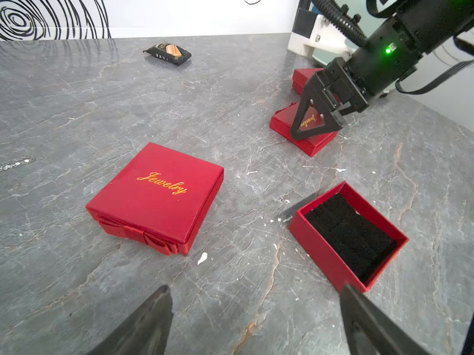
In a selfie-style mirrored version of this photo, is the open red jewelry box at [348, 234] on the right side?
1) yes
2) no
2)
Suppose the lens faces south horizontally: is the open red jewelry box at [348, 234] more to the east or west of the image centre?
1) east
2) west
2)
